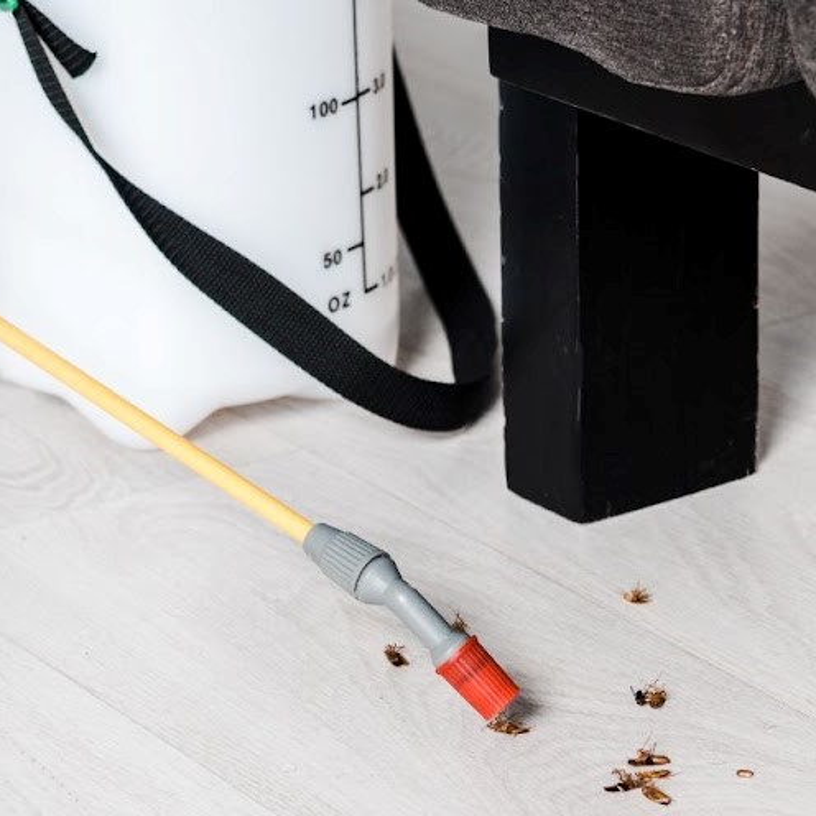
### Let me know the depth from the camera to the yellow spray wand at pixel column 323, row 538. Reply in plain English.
Approximately 1.48 metres.

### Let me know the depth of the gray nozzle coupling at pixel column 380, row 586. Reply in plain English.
Approximately 1.46 metres.

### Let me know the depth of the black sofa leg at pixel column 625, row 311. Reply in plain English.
Approximately 1.55 metres.

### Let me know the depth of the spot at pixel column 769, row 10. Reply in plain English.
Approximately 1.29 metres.

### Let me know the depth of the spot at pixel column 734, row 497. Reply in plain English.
Approximately 1.61 metres.

